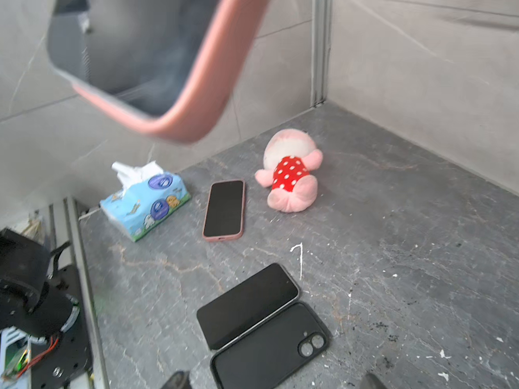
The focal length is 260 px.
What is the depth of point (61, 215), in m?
0.551
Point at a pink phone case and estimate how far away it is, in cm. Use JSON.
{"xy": [234, 236], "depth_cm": 46.6}
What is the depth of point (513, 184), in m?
0.490
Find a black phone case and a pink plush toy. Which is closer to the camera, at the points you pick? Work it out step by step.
Black phone case: pixel (258, 361), depth ≈ 33.7 cm
Pink plush toy: pixel (292, 158), depth ≈ 49.3 cm
Depths: 33.7 < 49.3
Closer to the camera: black phone case
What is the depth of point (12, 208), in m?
0.546
